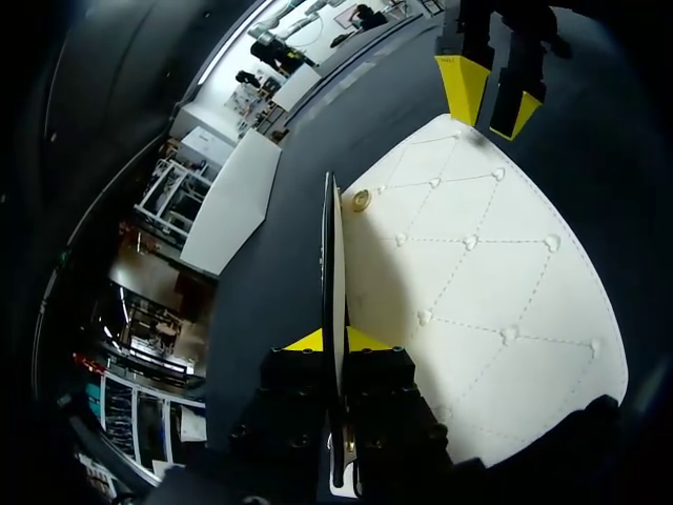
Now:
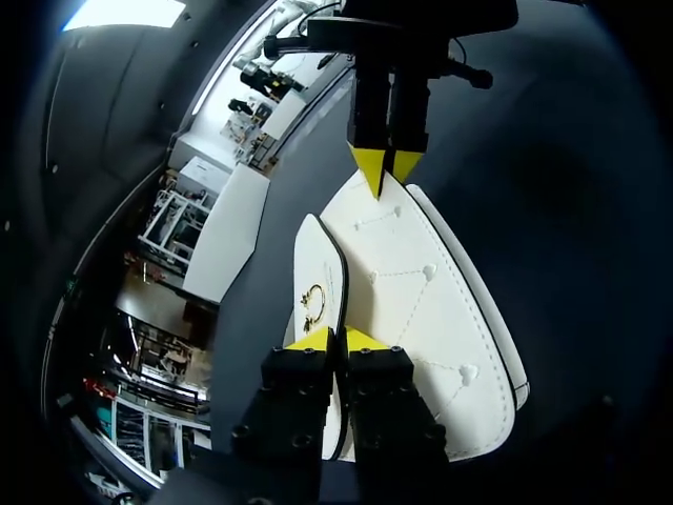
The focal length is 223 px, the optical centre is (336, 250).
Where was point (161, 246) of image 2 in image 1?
[157, 216]
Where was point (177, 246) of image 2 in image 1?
[173, 216]
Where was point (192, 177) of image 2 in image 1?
[194, 147]
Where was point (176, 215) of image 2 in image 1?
[174, 184]
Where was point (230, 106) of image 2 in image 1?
[238, 78]
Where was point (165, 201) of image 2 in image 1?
[164, 170]
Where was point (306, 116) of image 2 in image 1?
[322, 88]
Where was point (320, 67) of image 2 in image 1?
[333, 46]
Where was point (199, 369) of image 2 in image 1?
[188, 343]
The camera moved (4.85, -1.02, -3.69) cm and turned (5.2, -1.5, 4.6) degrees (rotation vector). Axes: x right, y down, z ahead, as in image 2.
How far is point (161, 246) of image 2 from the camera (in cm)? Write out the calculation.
Same point in image 1: (157, 216)
Lens distortion: too large to triangulate
Estimated depth: about 257.4 cm
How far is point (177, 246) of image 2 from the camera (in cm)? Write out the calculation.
Same point in image 1: (173, 216)
Lens distortion: too large to triangulate
Estimated depth: about 280.8 cm
